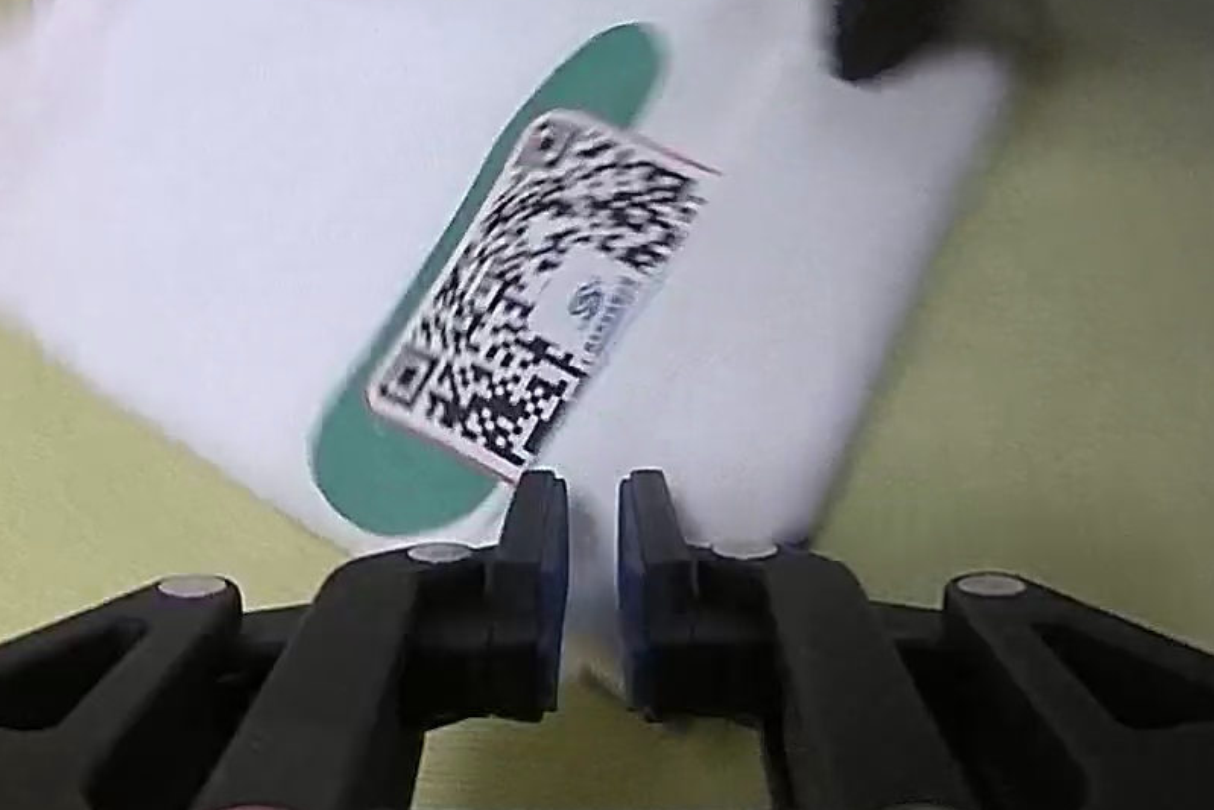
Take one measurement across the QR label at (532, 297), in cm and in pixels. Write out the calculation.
Physical size ≈ 7.0 cm
Edges: (441, 446), (634, 133)
Size in the image = √((634 − 441)² + (446 − 133)²) = 368 px
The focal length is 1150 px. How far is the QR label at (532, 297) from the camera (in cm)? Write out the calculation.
Distance from the camera = focal length × physical size / size in the image = 1150 × 7.0 / 368 = 21.9 cm
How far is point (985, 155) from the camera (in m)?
0.208
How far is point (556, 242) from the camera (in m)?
0.217
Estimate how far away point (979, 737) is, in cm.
8.1
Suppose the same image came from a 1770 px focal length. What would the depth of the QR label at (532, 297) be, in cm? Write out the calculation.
Distance from the camera = focal length × physical size / size in the image = 1770 × 7.0 / 368 = 33.7 cm
